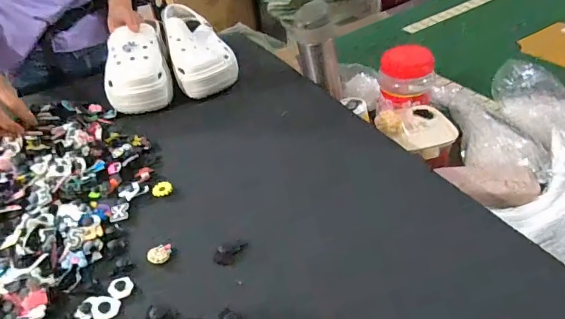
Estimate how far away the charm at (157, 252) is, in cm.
45.9
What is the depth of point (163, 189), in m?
0.540
